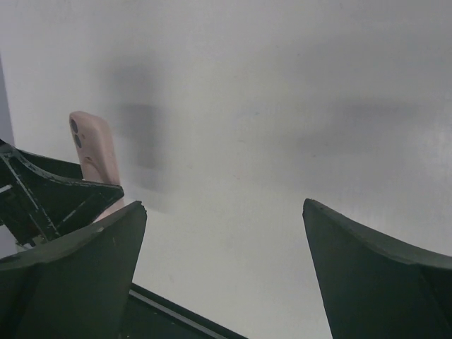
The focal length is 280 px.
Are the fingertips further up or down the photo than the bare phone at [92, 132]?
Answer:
down
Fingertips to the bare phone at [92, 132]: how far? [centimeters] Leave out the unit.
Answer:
19.9
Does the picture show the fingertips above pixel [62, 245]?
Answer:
yes
